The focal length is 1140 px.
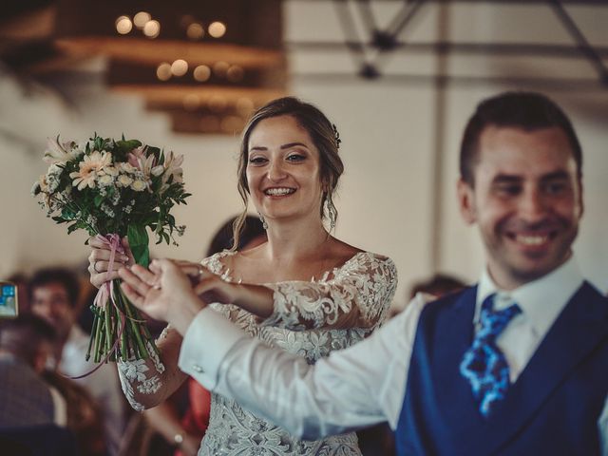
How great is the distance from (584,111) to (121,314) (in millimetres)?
12036

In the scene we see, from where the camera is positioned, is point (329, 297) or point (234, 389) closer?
point (234, 389)

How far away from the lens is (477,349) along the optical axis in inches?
75.9

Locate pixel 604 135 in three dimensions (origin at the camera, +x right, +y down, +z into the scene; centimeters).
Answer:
(371, -114, 1406)

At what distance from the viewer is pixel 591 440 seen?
1821mm

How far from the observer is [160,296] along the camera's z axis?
222cm

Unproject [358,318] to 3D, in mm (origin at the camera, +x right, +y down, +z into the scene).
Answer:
(134, 223, 2803)

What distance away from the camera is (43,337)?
5.50 meters

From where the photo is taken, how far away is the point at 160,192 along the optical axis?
2918 millimetres

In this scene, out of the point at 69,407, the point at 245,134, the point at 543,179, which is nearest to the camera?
the point at 543,179

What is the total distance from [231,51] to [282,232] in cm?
373

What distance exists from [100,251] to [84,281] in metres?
9.93

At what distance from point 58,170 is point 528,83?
11912 mm

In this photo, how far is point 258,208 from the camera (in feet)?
9.98

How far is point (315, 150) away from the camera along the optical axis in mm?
3062

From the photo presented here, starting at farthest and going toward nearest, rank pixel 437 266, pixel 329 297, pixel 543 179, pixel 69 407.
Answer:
pixel 437 266, pixel 69 407, pixel 329 297, pixel 543 179

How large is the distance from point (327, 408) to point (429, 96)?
12925mm

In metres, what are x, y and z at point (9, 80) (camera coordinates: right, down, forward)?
(-3.39, -1.71, 13.17)

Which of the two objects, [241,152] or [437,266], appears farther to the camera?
[437,266]

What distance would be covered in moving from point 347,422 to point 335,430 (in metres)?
0.04

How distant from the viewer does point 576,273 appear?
1932 mm

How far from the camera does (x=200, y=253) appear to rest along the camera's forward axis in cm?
1606

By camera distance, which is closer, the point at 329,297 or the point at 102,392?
the point at 329,297
